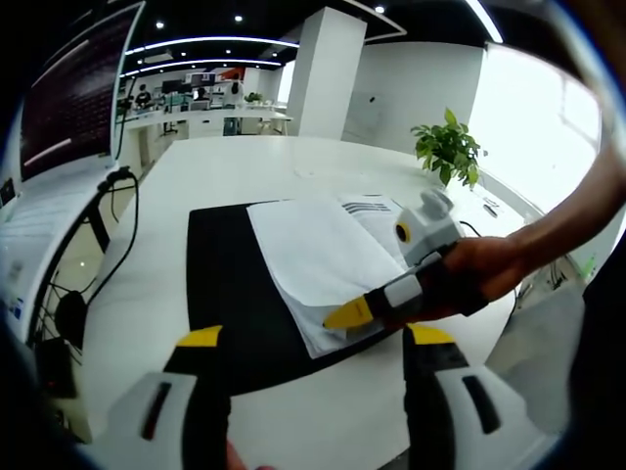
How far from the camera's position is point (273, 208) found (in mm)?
386

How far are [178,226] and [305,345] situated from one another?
277 mm

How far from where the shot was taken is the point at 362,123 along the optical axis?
122.07 inches

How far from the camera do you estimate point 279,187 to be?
1.533 feet

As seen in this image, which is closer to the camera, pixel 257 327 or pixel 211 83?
pixel 257 327

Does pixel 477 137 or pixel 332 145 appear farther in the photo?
pixel 477 137

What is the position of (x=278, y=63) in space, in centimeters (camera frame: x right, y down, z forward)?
(-124.9, -579.8, 506.6)

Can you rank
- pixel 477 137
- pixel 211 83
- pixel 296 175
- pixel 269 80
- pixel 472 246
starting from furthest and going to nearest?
pixel 269 80 > pixel 211 83 > pixel 477 137 > pixel 296 175 > pixel 472 246

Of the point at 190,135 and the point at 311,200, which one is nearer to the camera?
the point at 311,200

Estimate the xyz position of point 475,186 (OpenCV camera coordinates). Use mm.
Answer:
(1325, -401, 1284)

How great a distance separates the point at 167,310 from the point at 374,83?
380.8 cm

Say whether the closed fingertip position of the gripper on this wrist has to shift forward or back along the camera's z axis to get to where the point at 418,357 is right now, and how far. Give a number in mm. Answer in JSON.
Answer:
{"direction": "back", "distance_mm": 47}

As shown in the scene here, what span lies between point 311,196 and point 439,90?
2849mm

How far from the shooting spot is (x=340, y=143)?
3.612 ft

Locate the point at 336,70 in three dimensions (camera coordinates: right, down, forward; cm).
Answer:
(30.2, -230.2, 218.3)

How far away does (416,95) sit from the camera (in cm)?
216.3

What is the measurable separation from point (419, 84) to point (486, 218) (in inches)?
102.49

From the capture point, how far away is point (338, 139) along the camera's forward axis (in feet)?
9.80

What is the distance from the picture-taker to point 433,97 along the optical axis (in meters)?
1.96

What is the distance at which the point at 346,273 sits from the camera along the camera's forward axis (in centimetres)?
27.6

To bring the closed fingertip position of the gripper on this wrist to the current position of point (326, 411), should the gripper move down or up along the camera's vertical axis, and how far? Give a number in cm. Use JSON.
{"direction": "down", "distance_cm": 10.0}

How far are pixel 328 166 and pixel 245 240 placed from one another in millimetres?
460

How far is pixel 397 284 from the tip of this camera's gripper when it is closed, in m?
0.09

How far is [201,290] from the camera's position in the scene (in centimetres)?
21.4

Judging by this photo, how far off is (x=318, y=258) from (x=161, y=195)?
0.38 m

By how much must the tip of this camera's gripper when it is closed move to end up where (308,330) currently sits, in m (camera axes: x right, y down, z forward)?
(-0.011, 0.042, 0.085)

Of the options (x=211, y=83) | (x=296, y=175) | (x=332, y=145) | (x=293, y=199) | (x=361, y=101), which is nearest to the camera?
(x=293, y=199)
